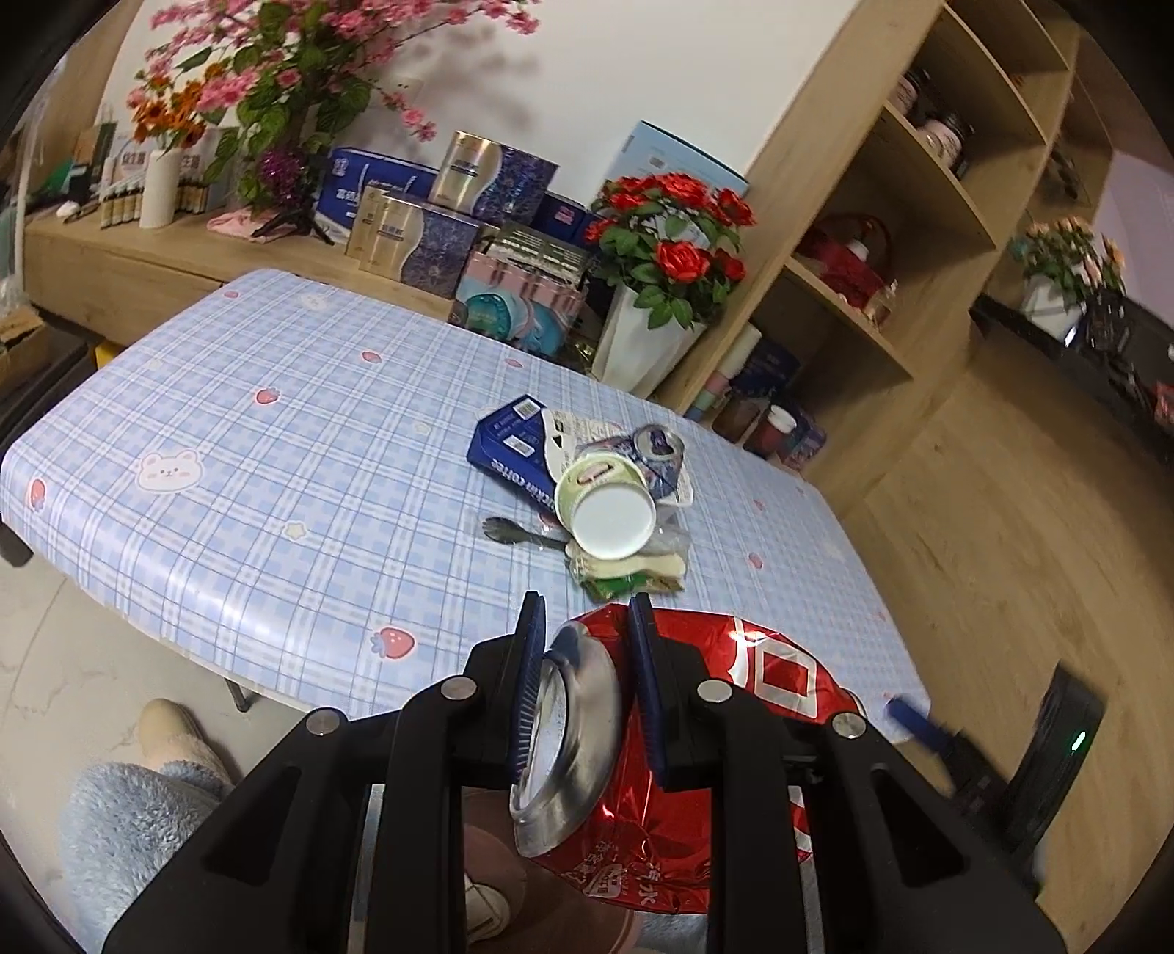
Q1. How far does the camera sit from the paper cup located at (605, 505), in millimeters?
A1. 375mm.

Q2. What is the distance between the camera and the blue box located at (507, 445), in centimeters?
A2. 43.3cm.

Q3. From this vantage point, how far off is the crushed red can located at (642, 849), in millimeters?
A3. 81mm.

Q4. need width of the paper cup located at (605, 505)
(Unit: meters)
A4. 0.077m.

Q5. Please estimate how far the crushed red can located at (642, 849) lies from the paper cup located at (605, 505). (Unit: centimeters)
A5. 30.3cm.

